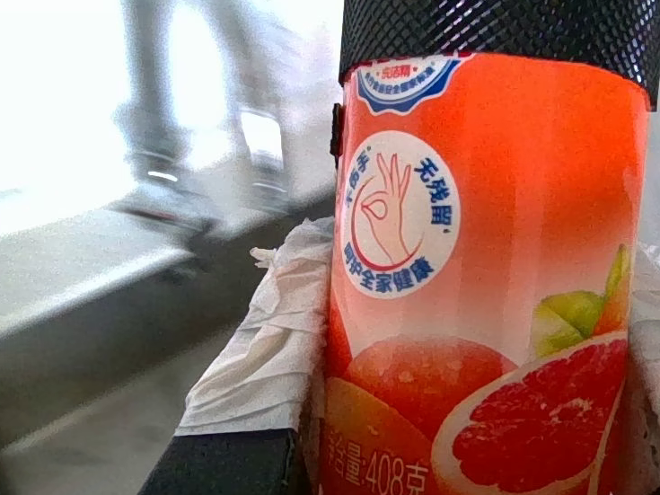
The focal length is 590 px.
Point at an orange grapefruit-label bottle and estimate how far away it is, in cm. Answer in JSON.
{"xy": [488, 187], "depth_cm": 8.8}
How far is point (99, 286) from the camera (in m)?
0.568
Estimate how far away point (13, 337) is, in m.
0.527
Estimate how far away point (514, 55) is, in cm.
8.6
